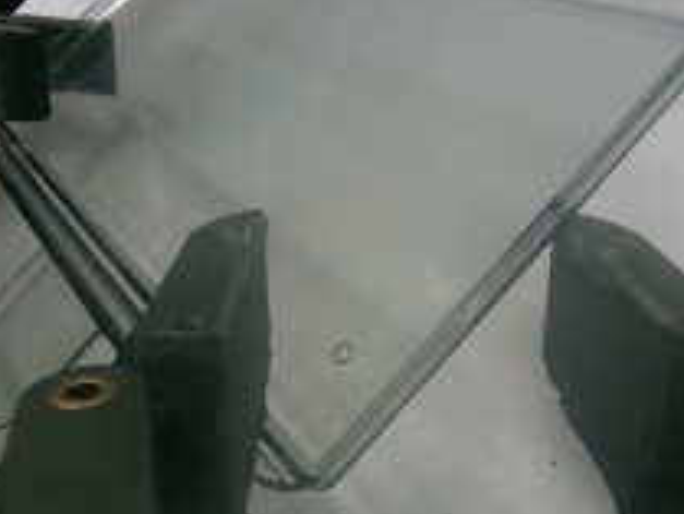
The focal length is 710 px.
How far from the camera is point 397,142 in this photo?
0.567 feet

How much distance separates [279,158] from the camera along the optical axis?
0.193 metres

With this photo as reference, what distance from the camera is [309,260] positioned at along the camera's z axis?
163mm

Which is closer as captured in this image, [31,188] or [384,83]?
[31,188]

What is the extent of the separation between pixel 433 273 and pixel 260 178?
7.2 centimetres

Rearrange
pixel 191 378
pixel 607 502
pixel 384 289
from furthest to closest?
pixel 384 289, pixel 607 502, pixel 191 378

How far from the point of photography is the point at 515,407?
12.4cm

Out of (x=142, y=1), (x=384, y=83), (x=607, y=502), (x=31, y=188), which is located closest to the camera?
(x=607, y=502)

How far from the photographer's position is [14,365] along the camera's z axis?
0.207m

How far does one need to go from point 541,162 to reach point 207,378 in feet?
0.307

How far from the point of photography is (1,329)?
22.2 cm

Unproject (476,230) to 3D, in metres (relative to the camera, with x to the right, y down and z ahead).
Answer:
(0.026, -0.005, 0.137)

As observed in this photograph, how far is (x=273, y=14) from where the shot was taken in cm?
24.1

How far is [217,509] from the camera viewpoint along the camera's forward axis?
7.4 cm

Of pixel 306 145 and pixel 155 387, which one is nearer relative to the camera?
pixel 155 387

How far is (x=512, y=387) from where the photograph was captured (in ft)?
0.414

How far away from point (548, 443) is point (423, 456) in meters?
0.023

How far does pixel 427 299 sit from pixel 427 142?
0.158ft

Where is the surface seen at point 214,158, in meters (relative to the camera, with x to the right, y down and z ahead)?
(-0.037, -0.028, 0.208)

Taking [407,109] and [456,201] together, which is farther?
[407,109]

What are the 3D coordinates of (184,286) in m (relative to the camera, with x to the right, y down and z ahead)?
(-0.018, 0.003, 0.080)

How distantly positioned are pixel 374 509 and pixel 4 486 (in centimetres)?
8.1
